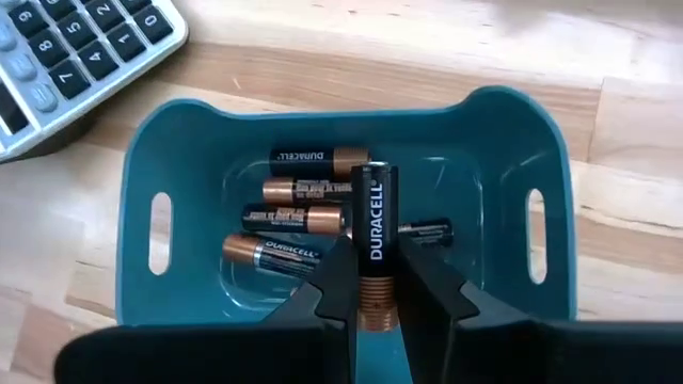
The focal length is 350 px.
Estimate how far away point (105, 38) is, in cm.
18.4
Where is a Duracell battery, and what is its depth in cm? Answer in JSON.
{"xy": [318, 220], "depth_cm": 16.4}
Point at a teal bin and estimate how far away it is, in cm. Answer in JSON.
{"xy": [477, 150], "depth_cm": 15.7}
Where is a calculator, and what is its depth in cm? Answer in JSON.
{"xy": [81, 46], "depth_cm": 18.3}
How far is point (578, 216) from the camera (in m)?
0.166
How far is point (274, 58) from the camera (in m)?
0.191
